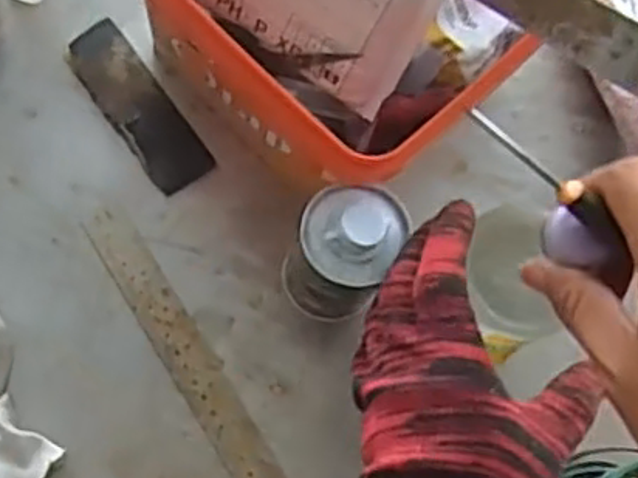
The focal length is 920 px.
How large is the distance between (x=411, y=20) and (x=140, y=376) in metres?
0.241

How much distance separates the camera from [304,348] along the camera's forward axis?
53.6 centimetres

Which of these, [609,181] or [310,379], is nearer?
[609,181]

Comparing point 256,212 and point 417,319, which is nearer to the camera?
point 417,319

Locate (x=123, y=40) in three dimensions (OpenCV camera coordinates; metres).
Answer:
(-0.121, -0.122, 0.563)

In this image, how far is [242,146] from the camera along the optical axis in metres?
0.565

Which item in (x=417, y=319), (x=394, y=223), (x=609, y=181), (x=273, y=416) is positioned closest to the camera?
(x=609, y=181)

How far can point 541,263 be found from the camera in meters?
0.394

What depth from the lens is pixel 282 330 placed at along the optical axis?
0.539 m

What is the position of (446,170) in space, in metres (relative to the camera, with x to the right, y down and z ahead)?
(0.075, -0.041, 0.576)

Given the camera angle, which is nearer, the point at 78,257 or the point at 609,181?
the point at 609,181

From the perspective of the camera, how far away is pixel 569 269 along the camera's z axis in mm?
389

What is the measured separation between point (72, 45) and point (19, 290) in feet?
0.516

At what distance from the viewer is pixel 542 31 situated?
0.440 m

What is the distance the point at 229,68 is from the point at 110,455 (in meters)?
0.225

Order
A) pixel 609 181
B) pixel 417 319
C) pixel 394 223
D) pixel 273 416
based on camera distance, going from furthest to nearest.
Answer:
pixel 273 416, pixel 394 223, pixel 417 319, pixel 609 181

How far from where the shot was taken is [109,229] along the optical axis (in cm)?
53.6

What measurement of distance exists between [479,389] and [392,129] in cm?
14.5

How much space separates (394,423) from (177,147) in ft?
0.749

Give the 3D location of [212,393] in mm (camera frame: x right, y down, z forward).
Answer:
(-60, 88, 518)

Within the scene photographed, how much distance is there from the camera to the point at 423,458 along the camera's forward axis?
0.401 m

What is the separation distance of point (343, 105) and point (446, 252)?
0.410 ft

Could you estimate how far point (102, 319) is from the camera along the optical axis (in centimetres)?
51.9
